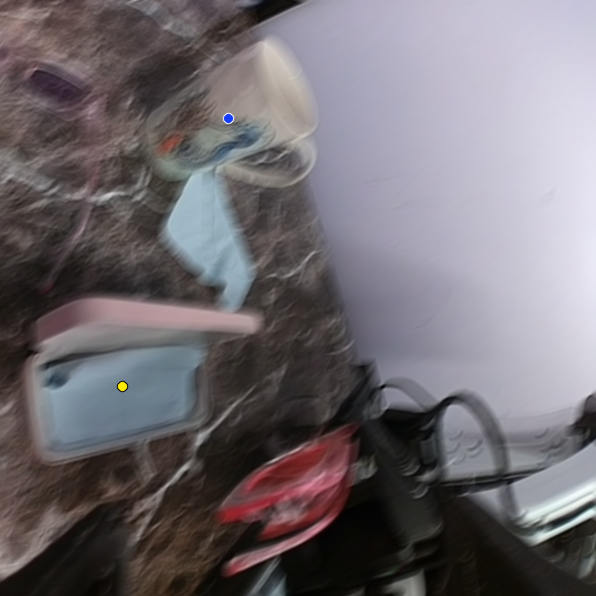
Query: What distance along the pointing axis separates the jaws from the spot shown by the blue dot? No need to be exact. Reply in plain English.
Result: Looks like 0.29 m.
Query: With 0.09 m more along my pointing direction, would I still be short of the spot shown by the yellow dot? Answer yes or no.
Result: Yes.
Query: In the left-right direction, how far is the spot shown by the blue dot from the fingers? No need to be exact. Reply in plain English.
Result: About 0.04 m left, I think.
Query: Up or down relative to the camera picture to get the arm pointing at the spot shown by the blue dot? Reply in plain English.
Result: Move the hand up.
